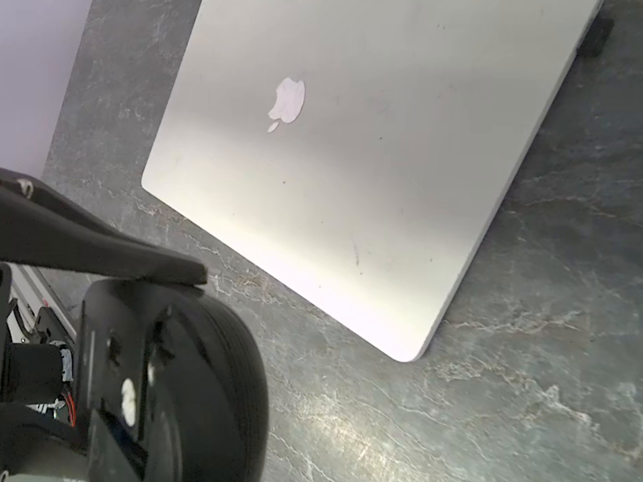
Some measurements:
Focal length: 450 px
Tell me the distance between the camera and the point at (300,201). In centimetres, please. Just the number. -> 30.4
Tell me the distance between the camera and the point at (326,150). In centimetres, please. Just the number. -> 30.1
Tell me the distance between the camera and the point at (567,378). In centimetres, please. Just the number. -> 22.3
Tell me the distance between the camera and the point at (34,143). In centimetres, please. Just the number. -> 59.0
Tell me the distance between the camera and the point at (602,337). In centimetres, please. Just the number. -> 22.1
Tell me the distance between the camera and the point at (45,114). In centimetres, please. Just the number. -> 58.8
